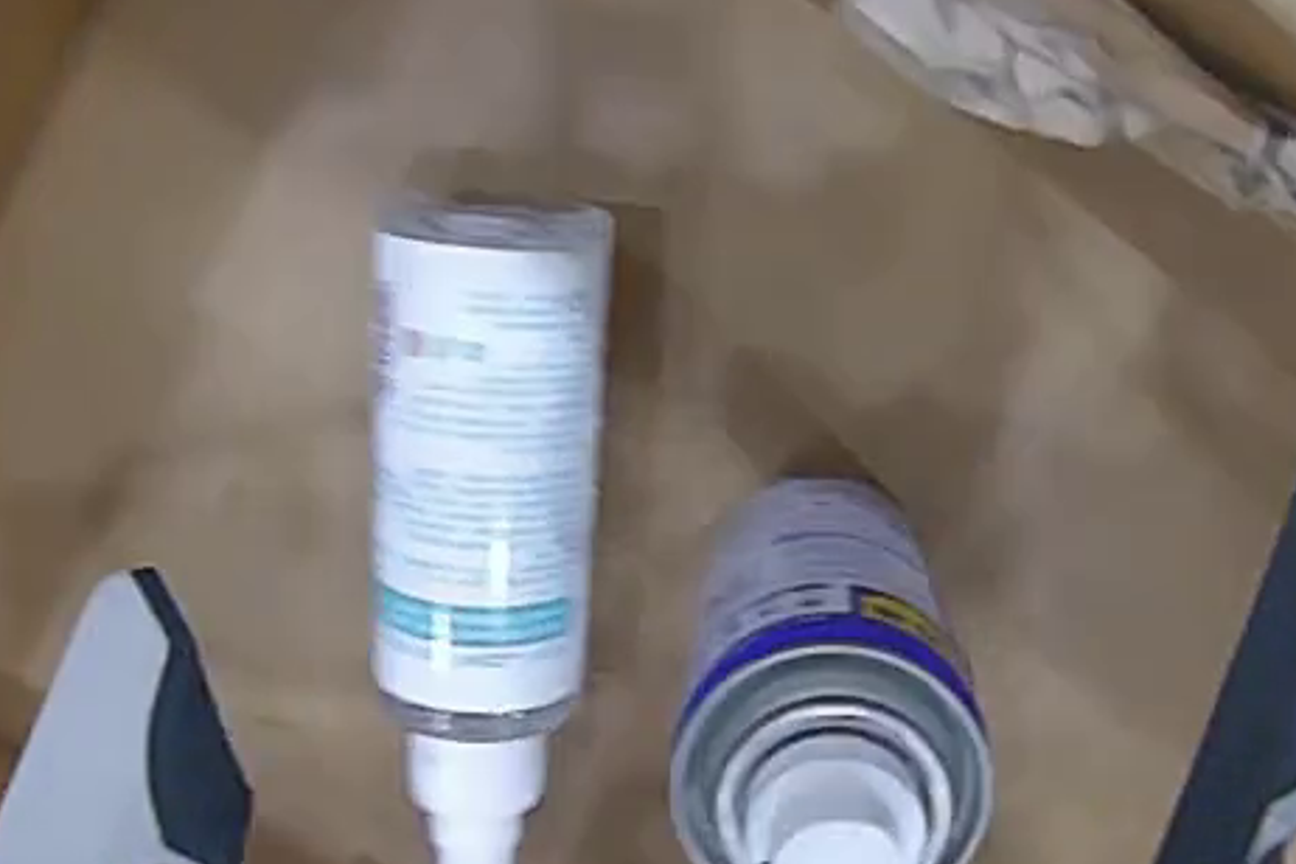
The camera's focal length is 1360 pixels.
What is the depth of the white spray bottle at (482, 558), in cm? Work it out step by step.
Real size ≈ 3.9 cm
Edges: (372, 556), (593, 560)
Size in the image = √((593 − 372)² + (560 − 556)²) = 221 px
Depth = focal length × real size ÷ size in the image = 1360 × 3.9 ÷ 221 = 24.0 cm
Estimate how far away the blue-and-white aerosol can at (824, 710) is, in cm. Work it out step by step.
Real size ≈ 4.2 cm
Edges: (686, 687), (987, 737)
Size in the image = √((987 − 686)² + (737 − 687)²) = 305 px
Depth = focal length × real size ÷ size in the image = 1360 × 4.2 ÷ 305 = 18.7 cm
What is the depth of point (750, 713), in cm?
18.1
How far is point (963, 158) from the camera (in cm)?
25.1
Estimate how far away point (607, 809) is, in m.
0.289
